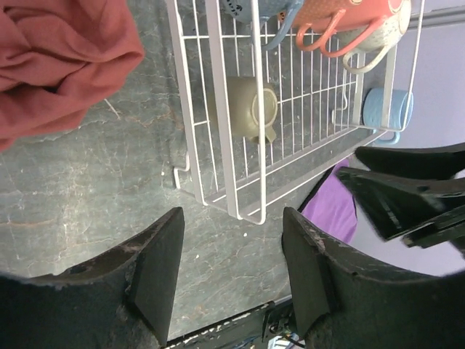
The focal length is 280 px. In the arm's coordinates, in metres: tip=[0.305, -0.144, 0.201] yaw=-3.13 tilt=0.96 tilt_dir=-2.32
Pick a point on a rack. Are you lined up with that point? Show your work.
Rack: pixel (262, 174)
Going straight down, the gripper lands at: (99, 160)
Gap right in the picture ≈ 0.082 m
Gap up in the picture ≈ -0.004 m
Picture right, in the arm's axes = (cos(yaw), sin(yaw)) = (cos(-3.13), sin(-3.13)) = (-1.000, -0.012)
Picture up, in the arm's axes = (-sin(yaw), cos(yaw)) = (0.012, -1.000)
Move = gap right × picture right + gap up × picture up = 0.082 × (-1.000, -0.012) + (-0.004) × (0.012, -1.000) = (-0.082, 0.003) m
Target = tip + move = (0.305, -0.144) + (-0.082, 0.003) = (0.223, -0.141) m
Length of the move = √((-0.082)² + 0.003²) = 0.082 m
Lined up (within 0.02 m)? 0.082 ≥ 0.02, so no
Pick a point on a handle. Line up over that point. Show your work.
Handle: pixel (320, 43)
Going straight down, the gripper lands at: (99, 160)
Gap right in the picture ≈ 0.234 m
Gap up in the picture ≈ 0.123 m
Picture right, in the arm's axes = (cos(yaw), sin(yaw)) = (cos(-3.13), sin(-3.13)) = (-1.000, -0.012)
Picture up, in the arm's axes = (-sin(yaw), cos(yaw)) = (0.012, -1.000)
Move = gap right × picture right + gap up × picture up = 0.234 × (-1.000, -0.012) + 0.123 × (0.012, -1.000) = (-0.233, -0.126) m
Target = tip + move = (0.305, -0.144) + (-0.233, -0.126) = (0.072, -0.270) m
Length of the move = √((-0.233)² + (-0.126)²) = 0.265 m
Lined up to begin with (within 0.02 m)? 0.265 ≥ 0.02, so no
